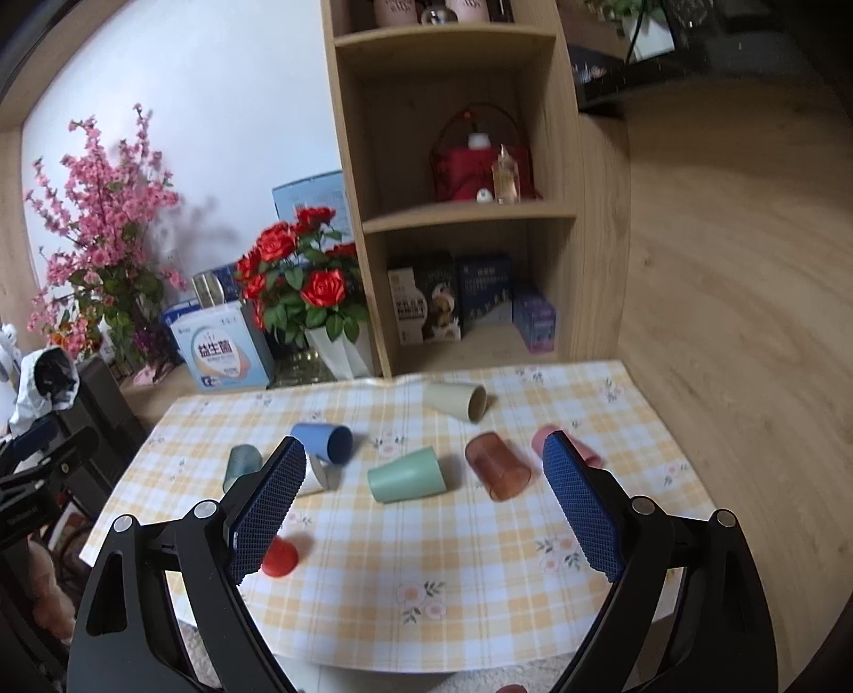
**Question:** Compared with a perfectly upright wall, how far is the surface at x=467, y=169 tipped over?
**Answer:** 5 deg

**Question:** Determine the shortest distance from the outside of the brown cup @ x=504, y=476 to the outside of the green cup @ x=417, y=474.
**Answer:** 5 centimeters

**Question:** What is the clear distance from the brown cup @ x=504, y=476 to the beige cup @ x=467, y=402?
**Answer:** 9 centimeters

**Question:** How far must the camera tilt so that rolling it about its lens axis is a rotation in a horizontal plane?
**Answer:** 61 deg

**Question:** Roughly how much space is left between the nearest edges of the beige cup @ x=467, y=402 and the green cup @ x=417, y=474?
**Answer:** 13 centimeters

